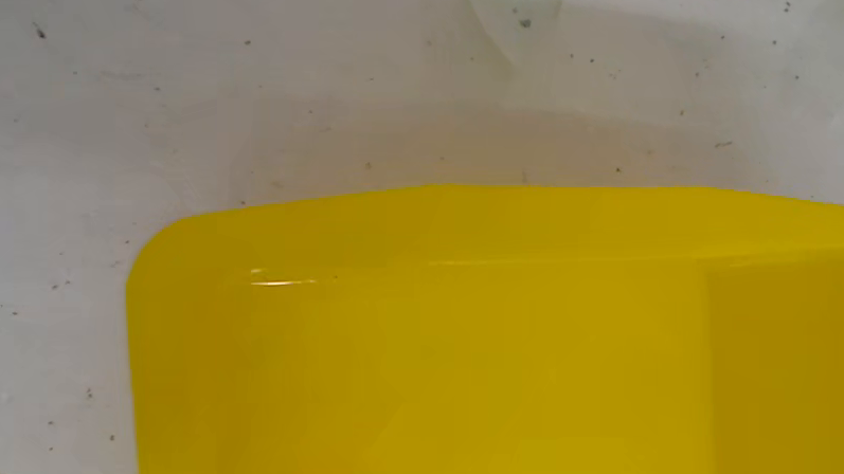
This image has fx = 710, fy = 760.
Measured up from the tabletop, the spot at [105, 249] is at 0.0 cm.
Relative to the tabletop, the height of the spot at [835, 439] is 6.2 cm.
